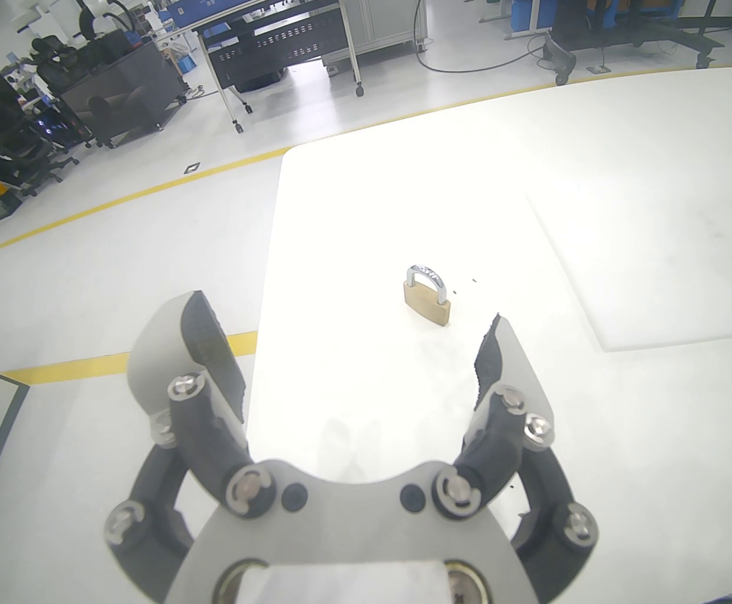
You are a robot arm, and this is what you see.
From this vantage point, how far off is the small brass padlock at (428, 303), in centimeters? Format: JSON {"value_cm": 25.4}
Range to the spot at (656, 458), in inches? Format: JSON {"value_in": 7.1}
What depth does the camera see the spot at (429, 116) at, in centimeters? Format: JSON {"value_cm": 46.8}
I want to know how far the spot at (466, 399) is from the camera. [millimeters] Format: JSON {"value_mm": 226}
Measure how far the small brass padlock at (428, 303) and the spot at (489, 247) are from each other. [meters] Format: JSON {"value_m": 0.106}
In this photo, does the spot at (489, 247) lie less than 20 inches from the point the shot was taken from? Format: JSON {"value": true}
